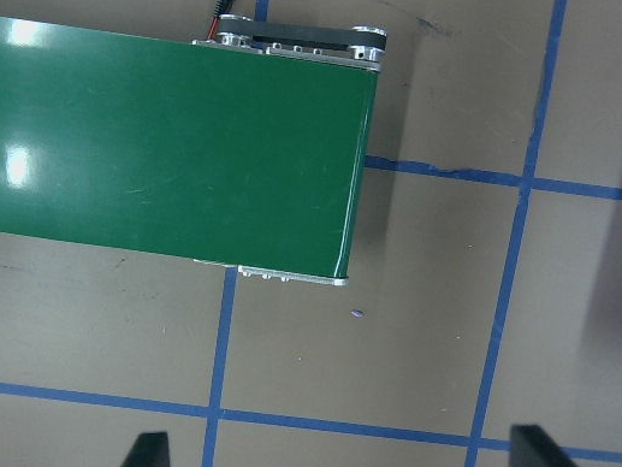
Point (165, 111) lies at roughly 38.8 centimetres from the camera.
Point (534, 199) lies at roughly 47.8 centimetres from the camera.
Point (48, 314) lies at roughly 47.7 centimetres from the camera.
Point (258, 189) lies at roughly 39.7 centimetres from the camera.
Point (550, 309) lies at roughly 49.5 centimetres from the camera.
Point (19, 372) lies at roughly 48.4 centimetres from the camera.
